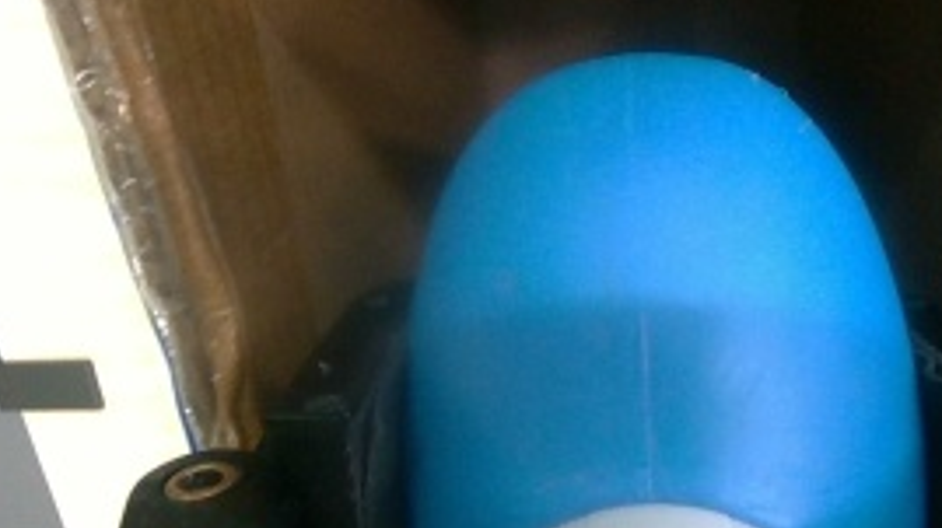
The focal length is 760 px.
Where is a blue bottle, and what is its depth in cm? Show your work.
Pixel: (660, 347)
Opposite edges: (415, 355), (912, 380)
Size in pixels = √((912 − 415)² + (380 − 355)²) = 498 px
True size ≈ 5.1 cm
Depth = focal length × true size ÷ size in pixels = 760 × 5.1 ÷ 498 = 7.8 cm
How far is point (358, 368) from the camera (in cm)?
7.6
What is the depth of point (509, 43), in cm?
22.0
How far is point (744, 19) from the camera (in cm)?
21.2
